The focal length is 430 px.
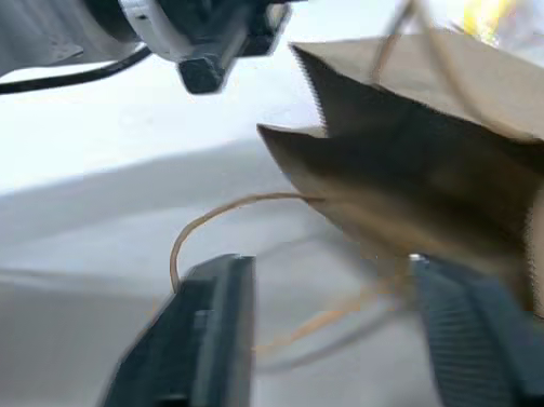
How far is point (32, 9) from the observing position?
0.543ft

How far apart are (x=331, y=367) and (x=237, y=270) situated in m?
0.111

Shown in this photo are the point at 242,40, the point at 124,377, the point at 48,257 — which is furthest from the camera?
the point at 48,257

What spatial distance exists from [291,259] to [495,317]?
0.154 meters

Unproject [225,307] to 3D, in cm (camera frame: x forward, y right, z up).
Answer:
(7.0, -0.8, -1.7)

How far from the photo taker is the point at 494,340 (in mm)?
62

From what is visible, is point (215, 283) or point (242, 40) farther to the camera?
point (242, 40)

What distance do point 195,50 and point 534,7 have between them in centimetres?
54.4

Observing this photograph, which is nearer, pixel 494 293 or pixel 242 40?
pixel 494 293

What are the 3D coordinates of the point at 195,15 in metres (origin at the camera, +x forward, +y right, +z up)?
(0.166, -0.029, 0.071)

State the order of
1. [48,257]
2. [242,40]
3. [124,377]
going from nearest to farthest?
1. [124,377]
2. [242,40]
3. [48,257]

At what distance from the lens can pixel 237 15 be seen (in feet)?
0.518

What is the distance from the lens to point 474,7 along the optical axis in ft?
1.691

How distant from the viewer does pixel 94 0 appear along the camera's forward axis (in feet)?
0.549

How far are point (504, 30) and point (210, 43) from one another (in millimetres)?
475

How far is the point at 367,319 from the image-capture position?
0.189 m

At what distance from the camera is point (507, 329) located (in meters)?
0.064

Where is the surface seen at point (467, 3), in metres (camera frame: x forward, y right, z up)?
(0.527, 0.241, 0.247)

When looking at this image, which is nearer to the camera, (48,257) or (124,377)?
(124,377)

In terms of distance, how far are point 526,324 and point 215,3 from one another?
149mm

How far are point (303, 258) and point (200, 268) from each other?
5.41 inches

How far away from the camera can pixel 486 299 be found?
0.070 meters

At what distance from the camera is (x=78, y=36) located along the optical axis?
0.575 feet
